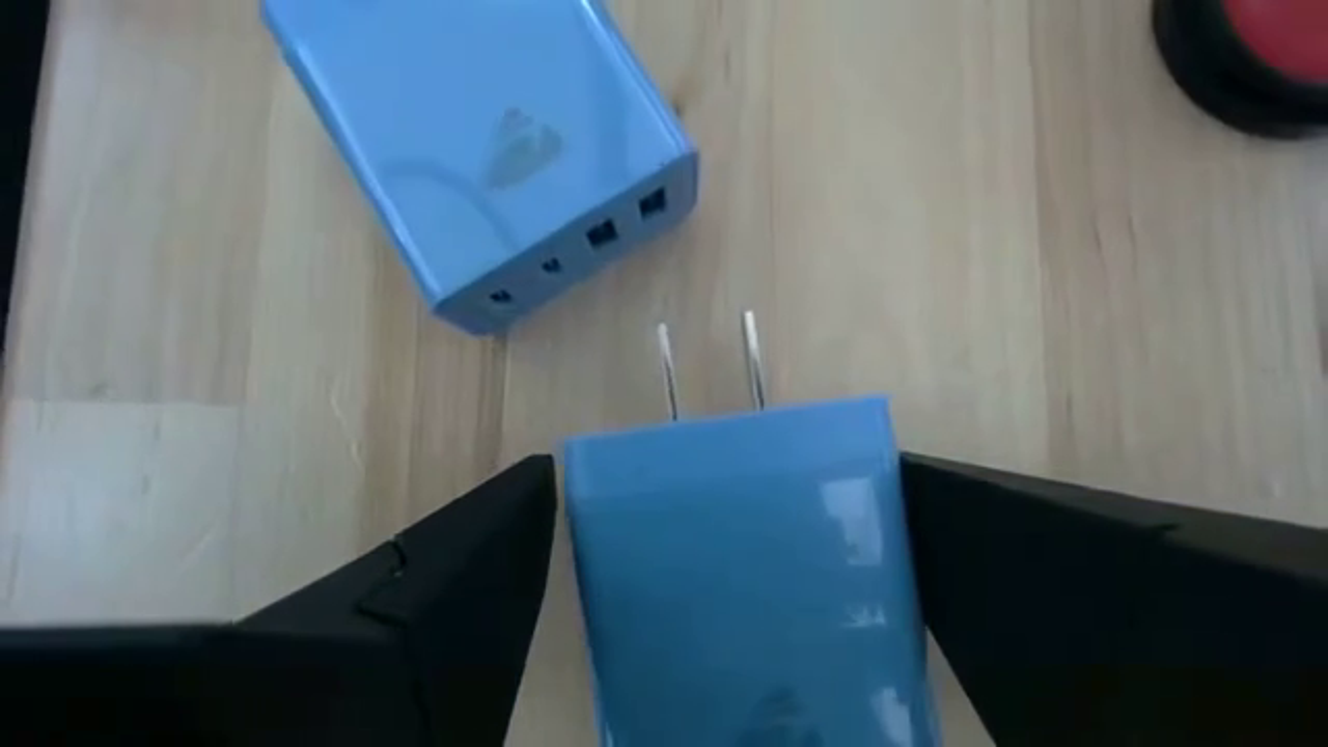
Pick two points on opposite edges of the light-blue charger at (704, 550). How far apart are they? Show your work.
Real size: about 4.5 cm
Endpoints: (577, 569), (904, 522)
Size in the image = sqrt((904 - 577)^2 + (569 - 522)^2) = 330 px
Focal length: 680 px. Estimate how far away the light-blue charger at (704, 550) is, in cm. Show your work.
Distance from the camera = focal length * real size / size in the image = 680 * 4.5 / 330 = 9.3 cm
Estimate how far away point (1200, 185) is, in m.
0.118
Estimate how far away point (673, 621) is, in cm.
9.2
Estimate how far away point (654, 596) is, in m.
0.092
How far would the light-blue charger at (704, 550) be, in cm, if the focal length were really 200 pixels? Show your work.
Distance from the camera = focal length * real size / size in the image = 200 * 4.5 / 330 = 2.7 cm
